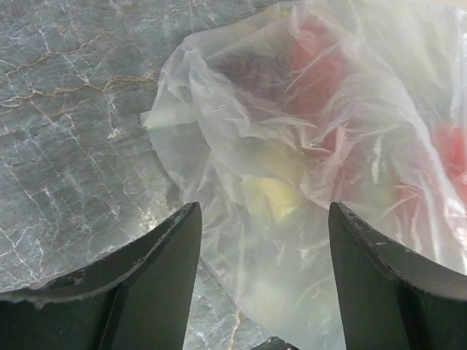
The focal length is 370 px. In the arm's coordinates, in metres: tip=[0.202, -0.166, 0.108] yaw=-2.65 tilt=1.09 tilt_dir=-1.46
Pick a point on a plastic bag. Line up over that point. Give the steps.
Plastic bag: at (350, 99)
Spot straight below the gripper: (172, 206)
Error right in the image ≈ 0.045 m
Error up in the image ≈ 0.051 m
Image right, in the arm's axes = (cos(yaw), sin(yaw)) = (cos(-2.65), sin(-2.65)) = (-0.882, -0.472)
Image up, in the arm's axes = (-sin(yaw), cos(yaw)) = (0.472, -0.882)
Move = error right × image right + error up × image up = 0.045 × (-0.882, -0.472) + 0.051 × (0.472, -0.882) = (-0.016, -0.066) m
Target = tip + move = (0.202, -0.166) + (-0.016, -0.066) = (0.186, -0.232) m
Distance to move = √((-0.016)² + (-0.066)²) = 0.068 m
Lined up before moving (within 0.02 m)? 0.068 ≥ 0.02, so no
